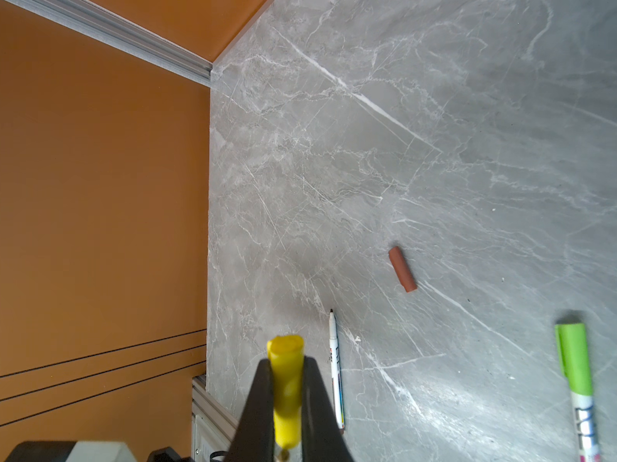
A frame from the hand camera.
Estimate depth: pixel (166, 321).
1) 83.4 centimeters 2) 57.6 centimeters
2)

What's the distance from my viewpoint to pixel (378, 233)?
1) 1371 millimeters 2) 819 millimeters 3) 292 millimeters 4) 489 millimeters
3)

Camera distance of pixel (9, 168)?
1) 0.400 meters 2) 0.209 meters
1)

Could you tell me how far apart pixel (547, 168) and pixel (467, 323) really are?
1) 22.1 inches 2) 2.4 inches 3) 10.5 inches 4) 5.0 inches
4)

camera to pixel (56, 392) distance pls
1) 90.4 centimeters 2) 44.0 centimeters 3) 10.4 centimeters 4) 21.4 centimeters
2)

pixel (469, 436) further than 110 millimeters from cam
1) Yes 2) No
1)

